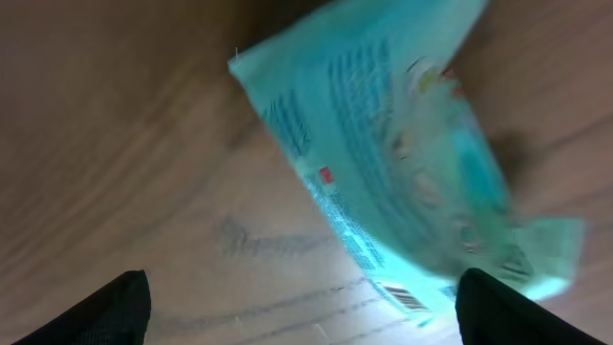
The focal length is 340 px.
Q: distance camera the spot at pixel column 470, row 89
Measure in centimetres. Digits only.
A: 12.5
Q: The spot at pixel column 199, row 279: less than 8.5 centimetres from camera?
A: nope
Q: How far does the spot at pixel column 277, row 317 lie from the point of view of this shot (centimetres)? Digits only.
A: 16.5
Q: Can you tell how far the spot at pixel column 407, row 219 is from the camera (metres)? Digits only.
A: 0.102
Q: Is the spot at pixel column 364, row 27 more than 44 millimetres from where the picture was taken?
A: yep
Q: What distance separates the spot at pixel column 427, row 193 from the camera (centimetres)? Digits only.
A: 10.1
